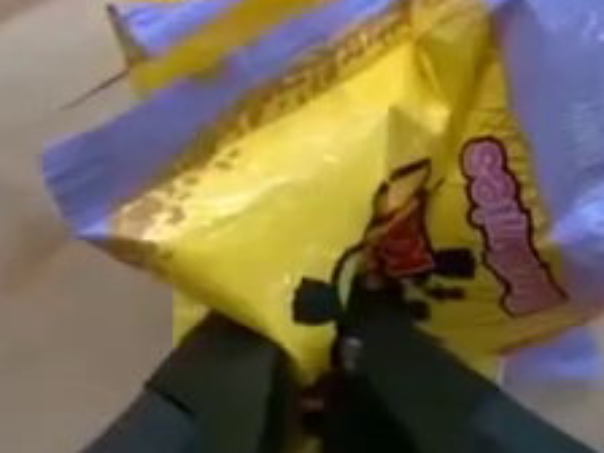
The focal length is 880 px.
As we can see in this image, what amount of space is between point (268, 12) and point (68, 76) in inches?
1.68

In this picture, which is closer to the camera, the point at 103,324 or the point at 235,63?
the point at 235,63

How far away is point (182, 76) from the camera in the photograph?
0.094 meters

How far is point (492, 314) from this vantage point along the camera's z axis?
106 millimetres

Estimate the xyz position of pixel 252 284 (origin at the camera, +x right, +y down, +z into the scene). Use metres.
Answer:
(-0.005, 0.006, 0.088)

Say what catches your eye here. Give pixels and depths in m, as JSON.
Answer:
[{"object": "yellow packet", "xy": [392, 149], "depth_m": 0.096}]

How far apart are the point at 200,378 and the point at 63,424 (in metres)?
0.056

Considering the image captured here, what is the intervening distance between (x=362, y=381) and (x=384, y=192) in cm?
2.4

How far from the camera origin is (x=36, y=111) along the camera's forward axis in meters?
0.125

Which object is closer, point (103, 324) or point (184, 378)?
point (184, 378)

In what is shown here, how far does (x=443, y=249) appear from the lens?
0.101 m

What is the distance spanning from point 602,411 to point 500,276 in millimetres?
56

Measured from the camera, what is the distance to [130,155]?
0.093 metres

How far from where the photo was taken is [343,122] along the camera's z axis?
0.308ft

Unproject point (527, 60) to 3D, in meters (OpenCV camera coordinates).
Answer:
(0.024, -0.018, 0.097)

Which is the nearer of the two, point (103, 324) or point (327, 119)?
point (327, 119)

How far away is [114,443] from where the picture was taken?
66 mm

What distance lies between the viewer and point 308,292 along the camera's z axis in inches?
3.55
